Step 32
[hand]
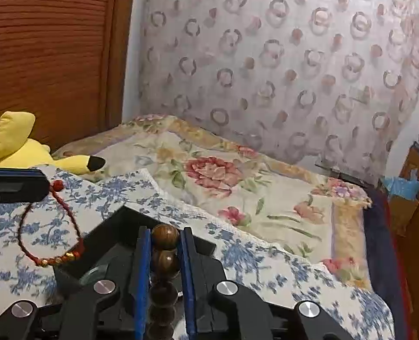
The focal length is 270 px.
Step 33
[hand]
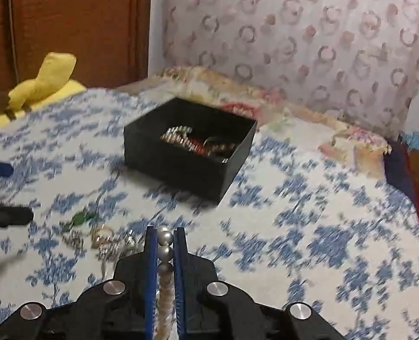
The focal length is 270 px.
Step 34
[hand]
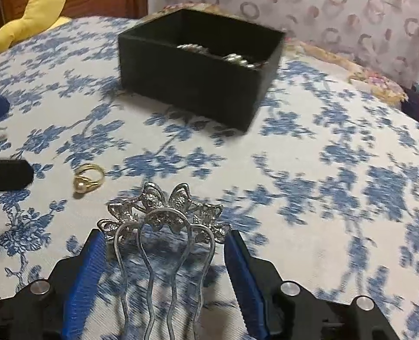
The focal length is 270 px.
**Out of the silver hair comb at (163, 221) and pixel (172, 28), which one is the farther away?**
pixel (172, 28)

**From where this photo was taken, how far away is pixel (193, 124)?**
0.7 ft

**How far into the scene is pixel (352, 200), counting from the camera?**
0.6 ft

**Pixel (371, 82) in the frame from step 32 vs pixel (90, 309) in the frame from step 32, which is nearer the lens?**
pixel (90, 309) in the frame from step 32

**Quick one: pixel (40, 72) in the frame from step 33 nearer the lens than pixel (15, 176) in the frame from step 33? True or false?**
false

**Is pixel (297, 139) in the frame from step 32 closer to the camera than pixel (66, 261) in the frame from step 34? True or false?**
false

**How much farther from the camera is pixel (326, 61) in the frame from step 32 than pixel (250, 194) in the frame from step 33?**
4.6 ft

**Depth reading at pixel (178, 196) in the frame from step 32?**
3.1 ft

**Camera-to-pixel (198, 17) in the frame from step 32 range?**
6.1 ft

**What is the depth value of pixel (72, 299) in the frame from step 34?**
0.2 ft

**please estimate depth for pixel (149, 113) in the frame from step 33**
1.1 ft

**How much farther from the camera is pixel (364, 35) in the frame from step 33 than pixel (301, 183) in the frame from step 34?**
4.5 ft

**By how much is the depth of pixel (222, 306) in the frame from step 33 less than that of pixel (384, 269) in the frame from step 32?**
2.3 ft

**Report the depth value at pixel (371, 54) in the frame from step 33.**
5.3 ft

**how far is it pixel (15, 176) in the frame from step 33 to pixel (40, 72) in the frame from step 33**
1.6 ft

